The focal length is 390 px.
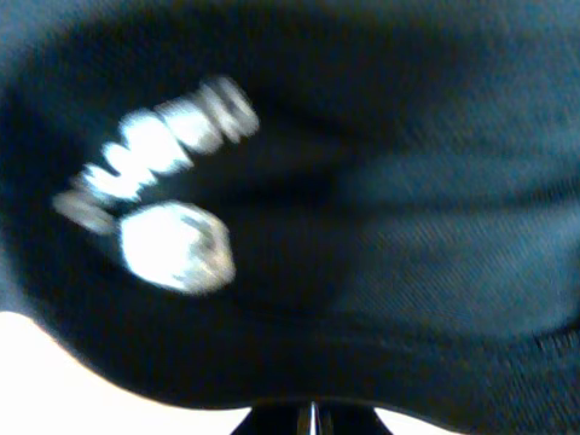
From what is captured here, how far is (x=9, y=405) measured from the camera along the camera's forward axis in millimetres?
119

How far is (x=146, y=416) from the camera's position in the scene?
117 mm

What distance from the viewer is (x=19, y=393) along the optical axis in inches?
4.65

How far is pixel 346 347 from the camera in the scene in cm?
8.6

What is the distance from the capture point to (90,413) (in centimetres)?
11.8

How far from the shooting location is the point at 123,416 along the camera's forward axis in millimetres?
118

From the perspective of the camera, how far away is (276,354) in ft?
0.277

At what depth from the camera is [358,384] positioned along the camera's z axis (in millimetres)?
84

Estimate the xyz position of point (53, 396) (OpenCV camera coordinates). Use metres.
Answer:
(-0.068, 0.052, 0.118)

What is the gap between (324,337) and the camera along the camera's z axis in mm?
86

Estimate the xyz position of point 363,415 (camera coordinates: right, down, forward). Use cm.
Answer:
(1.1, 3.0, 5.9)
